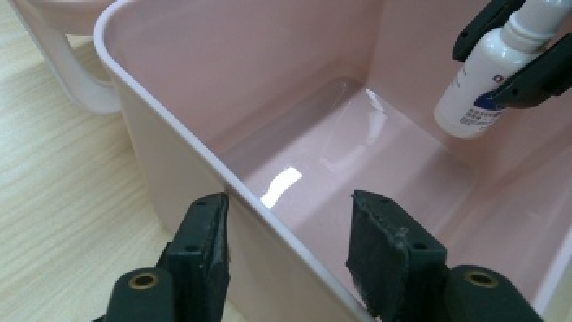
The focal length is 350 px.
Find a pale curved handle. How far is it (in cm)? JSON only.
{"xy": [90, 91], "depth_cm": 18.5}
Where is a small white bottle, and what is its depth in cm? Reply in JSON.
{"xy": [506, 49], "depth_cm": 15.9}
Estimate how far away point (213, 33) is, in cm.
16.8
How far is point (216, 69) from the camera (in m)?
0.186
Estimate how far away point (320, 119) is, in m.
0.277
